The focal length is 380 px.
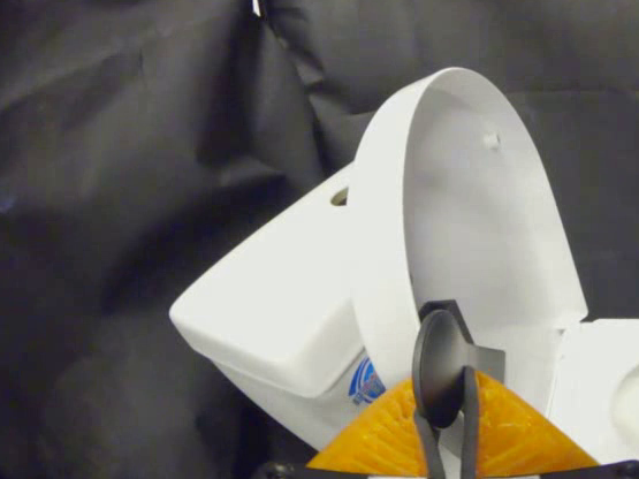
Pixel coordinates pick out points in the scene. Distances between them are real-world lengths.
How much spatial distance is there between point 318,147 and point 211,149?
0.249 meters

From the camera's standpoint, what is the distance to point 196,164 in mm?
356

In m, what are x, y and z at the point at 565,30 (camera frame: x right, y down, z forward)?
(0.318, -0.355, 0.376)

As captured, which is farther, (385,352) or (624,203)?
(624,203)

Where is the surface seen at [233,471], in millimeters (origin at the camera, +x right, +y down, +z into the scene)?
(-119, 264, 315)

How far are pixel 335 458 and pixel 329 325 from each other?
0.088 m

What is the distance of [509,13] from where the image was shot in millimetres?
400

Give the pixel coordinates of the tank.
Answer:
(279, 295)

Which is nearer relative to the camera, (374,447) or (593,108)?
(374,447)

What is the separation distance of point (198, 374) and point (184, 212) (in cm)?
16.6

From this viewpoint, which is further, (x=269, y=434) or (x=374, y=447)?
(x=269, y=434)

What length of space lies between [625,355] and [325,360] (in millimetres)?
367

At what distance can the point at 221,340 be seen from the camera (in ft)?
0.619

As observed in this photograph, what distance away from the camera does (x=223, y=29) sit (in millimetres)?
394

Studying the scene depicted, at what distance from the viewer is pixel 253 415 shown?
0.374 m

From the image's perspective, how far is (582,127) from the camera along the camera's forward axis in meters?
0.446

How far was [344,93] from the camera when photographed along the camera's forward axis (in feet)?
1.811

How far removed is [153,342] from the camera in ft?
0.984
